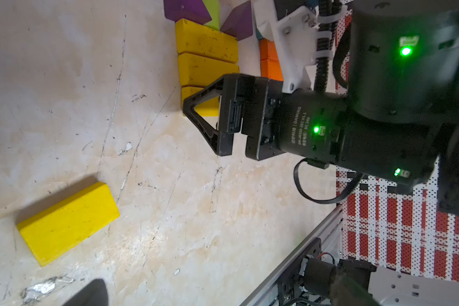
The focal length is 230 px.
Question: In the image, which direction should the yellow block @ (53, 230) be nudged to increase its distance from the purple triangle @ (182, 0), right or left?
Answer: left

Question: Panning which way, right or left, would be a mistake if you want the yellow block @ (53, 230) centred in the shot?
Answer: right

Question: Ranking the objects by how close they appear to the image's bottom edge, closest first, does the purple triangle rank above the yellow block @ (53, 230)?
Answer: no

